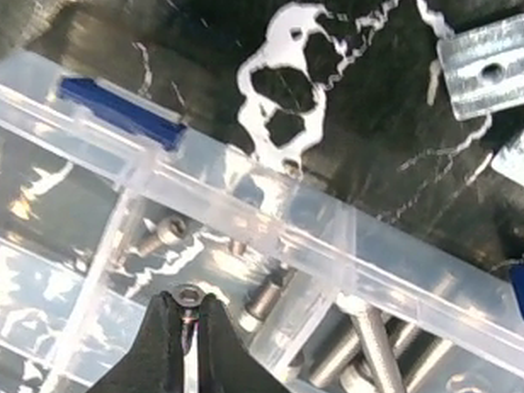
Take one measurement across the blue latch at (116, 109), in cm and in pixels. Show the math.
Actual size: about 2.7 cm
Endpoints: (61, 81), (178, 140)
Apparent size = sqrt((178 - 61)^2 + (140 - 81)^2) = 131 px
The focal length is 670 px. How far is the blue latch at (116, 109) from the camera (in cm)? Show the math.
Distance from the camera = focal length * actual size / apparent size = 670 * 2.7 / 131 = 13.8 cm
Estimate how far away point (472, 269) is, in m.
0.175
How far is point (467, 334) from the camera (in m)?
0.147
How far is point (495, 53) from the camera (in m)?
0.144
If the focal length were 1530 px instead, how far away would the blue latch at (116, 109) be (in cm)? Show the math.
Distance from the camera = focal length * actual size / apparent size = 1530 * 2.7 / 131 = 31.5 cm
